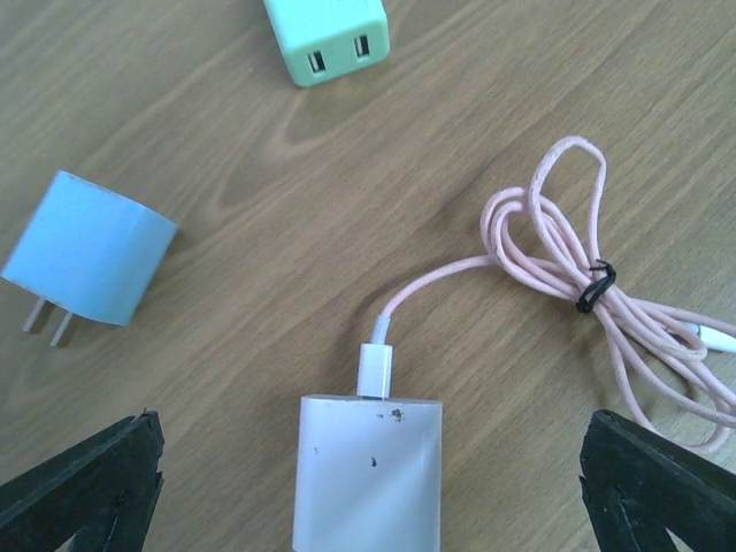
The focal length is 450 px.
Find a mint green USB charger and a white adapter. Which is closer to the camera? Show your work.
Mint green USB charger: at (328, 39), depth ~ 15.9 cm
White adapter: at (369, 468), depth ~ 12.3 cm
Comparison: 12.3 < 15.9
Closer to the camera: white adapter
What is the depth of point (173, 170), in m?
0.182
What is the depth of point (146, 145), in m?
0.186
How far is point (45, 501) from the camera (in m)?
0.062
